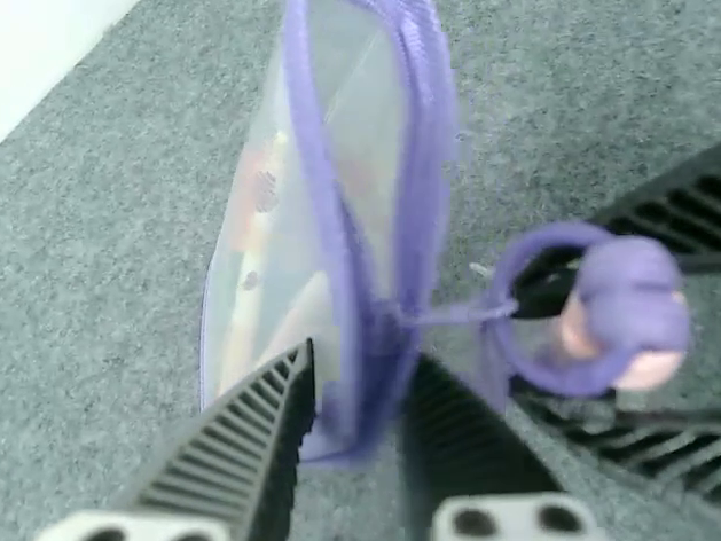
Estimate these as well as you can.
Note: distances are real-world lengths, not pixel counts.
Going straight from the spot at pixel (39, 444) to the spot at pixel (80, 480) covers 37 mm.
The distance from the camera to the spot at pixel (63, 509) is 277 mm.
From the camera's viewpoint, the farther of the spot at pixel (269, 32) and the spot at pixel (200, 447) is the spot at pixel (269, 32).
